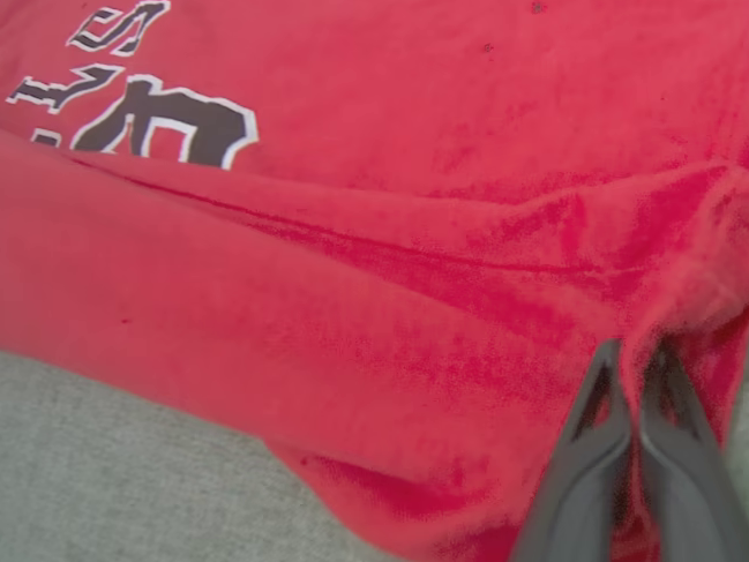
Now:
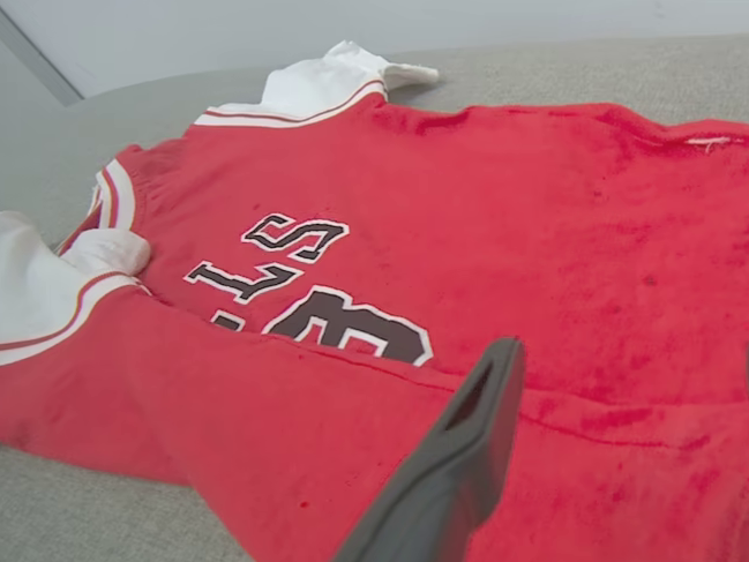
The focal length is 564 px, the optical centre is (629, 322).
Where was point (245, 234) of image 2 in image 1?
[69, 38]
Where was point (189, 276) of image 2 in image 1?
[11, 97]
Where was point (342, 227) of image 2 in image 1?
[163, 4]
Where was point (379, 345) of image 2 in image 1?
[187, 132]
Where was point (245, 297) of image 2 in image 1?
[57, 105]
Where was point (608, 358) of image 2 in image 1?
[474, 111]
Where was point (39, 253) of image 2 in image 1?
out of view
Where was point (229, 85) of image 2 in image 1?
out of view
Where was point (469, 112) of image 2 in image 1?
out of view
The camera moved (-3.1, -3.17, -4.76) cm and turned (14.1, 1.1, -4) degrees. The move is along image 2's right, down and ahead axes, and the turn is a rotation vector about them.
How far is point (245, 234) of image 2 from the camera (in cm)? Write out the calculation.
Match in image 1: (69, 38)
Lens distortion: too large to triangulate
Depth ≈ 28.5 cm
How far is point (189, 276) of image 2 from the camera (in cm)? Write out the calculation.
Match in image 1: (11, 97)
Lens distortion: too large to triangulate
Depth ≈ 27.0 cm
